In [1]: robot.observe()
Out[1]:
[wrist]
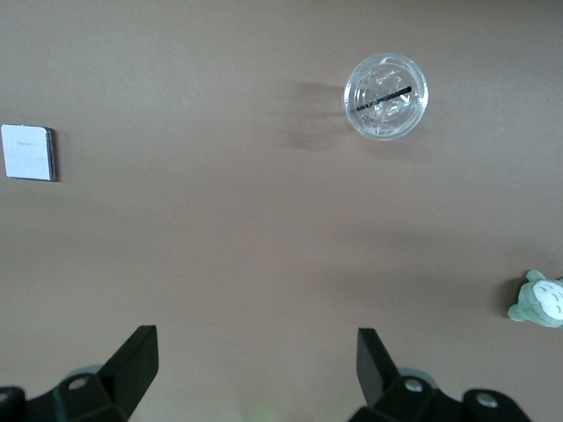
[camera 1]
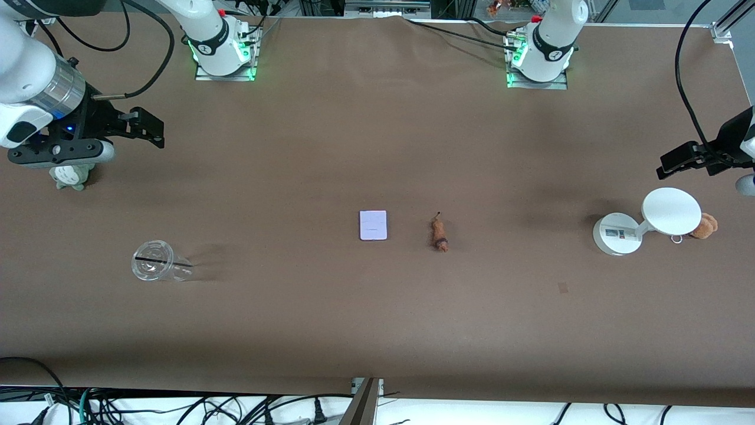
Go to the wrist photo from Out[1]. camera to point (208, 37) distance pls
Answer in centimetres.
51.9

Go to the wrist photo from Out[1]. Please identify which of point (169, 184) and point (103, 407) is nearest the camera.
point (103, 407)

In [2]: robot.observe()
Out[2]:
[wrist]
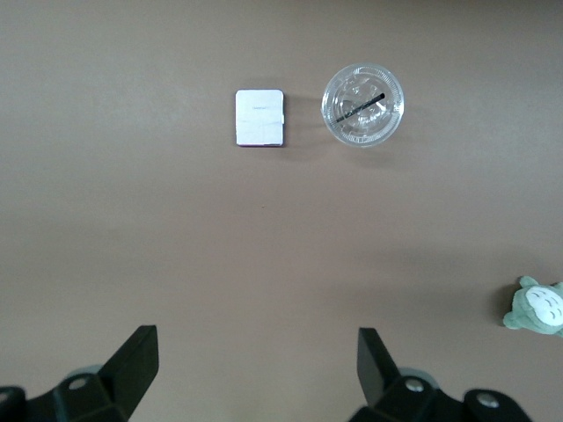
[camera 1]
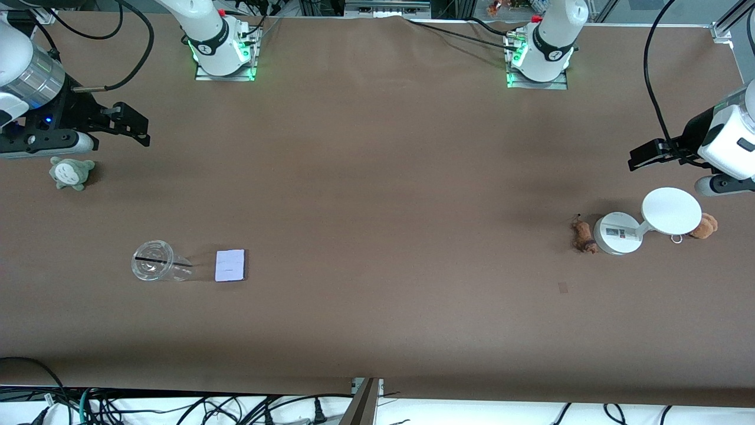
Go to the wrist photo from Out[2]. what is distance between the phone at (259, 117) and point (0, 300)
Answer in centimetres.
57.7

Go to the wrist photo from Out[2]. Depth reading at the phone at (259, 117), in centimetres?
53.9

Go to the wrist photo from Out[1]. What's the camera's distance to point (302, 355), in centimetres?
63.1

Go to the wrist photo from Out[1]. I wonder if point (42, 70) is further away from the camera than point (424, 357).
no

